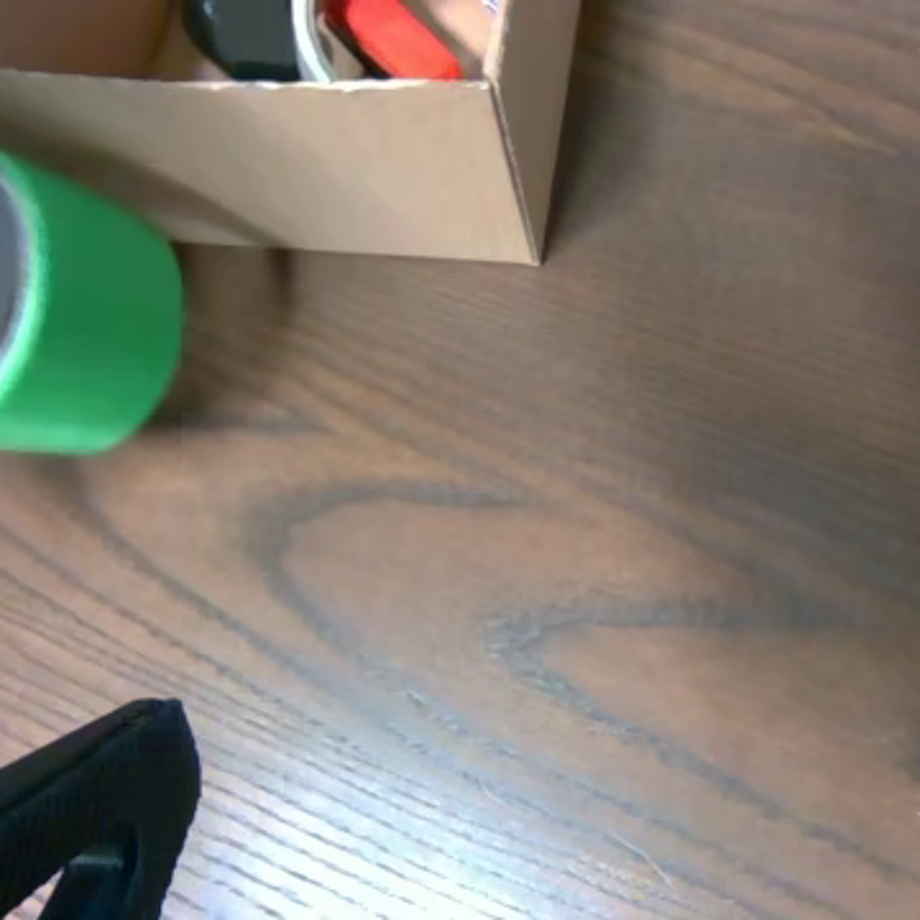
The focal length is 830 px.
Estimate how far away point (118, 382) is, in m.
0.254
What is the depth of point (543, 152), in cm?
29.3
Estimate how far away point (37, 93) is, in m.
0.245
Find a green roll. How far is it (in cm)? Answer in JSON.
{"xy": [8, 277], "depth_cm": 23.5}
